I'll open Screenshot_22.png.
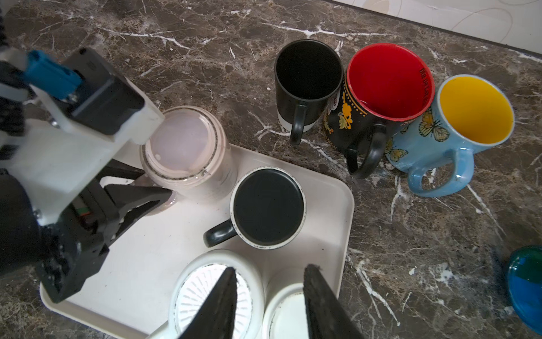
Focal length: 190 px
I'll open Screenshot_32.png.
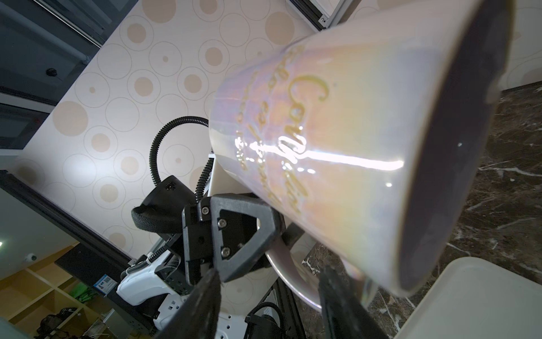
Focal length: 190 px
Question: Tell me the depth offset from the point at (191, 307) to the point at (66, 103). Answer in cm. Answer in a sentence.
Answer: From the viewpoint, the point at (66, 103) is farther than the point at (191, 307) by approximately 53.5 centimeters.

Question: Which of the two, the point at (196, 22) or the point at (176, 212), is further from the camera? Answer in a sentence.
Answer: Depth comparison of the point at (196, 22) and the point at (176, 212): the farther is the point at (196, 22).

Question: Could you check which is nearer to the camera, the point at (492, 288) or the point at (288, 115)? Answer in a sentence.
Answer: Comparing the point at (492, 288) and the point at (288, 115), the smaller distance from the camera belongs to the point at (288, 115).

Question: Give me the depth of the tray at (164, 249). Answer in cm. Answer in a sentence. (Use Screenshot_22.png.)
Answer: The z-distance from the camera to the tray at (164, 249) is 27.0 centimeters.

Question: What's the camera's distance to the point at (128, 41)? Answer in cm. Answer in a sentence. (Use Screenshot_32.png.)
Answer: The scene depth at the point at (128, 41) is 61.3 centimeters.

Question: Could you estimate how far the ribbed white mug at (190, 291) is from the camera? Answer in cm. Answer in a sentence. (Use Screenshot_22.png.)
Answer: The distance between the lens and the ribbed white mug at (190, 291) is 18.0 centimeters.

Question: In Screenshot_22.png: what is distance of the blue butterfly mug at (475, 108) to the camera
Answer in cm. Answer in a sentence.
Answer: The blue butterfly mug at (475, 108) has a depth from the camera of 23.9 centimeters.

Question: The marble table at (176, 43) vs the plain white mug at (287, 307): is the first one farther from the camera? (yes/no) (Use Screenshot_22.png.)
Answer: yes

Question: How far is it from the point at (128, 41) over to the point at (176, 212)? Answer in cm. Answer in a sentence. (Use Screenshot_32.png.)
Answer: The point at (128, 41) and the point at (176, 212) sit about 68.1 centimeters from each other.

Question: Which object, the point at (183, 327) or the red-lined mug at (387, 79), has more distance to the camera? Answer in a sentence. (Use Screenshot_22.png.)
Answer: Of the pair the point at (183, 327) and the red-lined mug at (387, 79), the one farther out is the red-lined mug at (387, 79).

